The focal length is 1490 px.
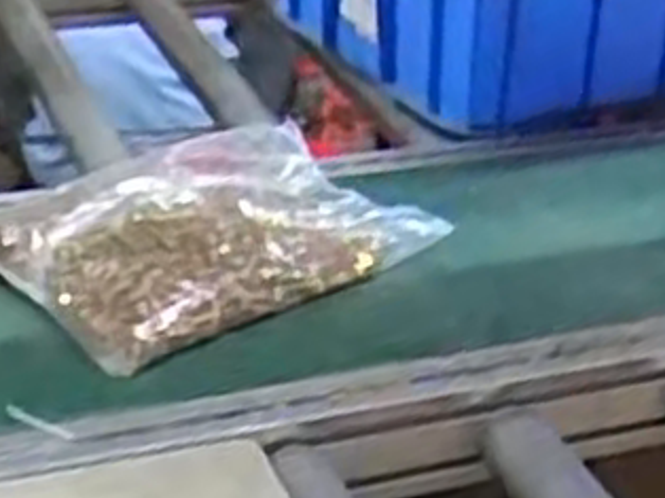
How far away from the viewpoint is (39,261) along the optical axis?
1.029 metres

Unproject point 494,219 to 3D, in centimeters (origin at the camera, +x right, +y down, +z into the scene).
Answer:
(13.4, -2.5, 122.3)

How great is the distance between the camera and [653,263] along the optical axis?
3.635ft

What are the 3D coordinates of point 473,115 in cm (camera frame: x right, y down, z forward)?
(12.8, -12.1, 135.2)

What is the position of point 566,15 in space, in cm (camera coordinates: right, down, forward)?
(20.8, -20.7, 132.1)

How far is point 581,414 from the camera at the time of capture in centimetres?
100.9

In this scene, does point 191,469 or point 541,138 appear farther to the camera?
point 541,138

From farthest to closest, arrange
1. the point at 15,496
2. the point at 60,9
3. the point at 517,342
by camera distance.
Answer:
the point at 60,9, the point at 517,342, the point at 15,496

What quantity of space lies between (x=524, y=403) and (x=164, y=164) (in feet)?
1.114

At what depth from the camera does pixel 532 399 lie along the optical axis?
39.42 inches

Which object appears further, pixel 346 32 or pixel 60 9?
pixel 60 9

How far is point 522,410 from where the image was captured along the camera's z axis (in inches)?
38.63

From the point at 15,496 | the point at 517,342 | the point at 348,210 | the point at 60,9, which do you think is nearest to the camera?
the point at 15,496

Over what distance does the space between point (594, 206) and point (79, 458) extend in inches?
21.93

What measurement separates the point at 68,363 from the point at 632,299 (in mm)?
408

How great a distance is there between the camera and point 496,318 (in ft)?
3.341

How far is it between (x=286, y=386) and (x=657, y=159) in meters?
0.509

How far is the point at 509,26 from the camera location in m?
1.306

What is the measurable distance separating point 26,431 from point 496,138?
58.8 centimetres

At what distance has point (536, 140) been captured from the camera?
1.366m

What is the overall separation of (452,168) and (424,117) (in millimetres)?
122

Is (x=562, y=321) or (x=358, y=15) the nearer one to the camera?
(x=562, y=321)

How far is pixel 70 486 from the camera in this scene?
0.859 metres
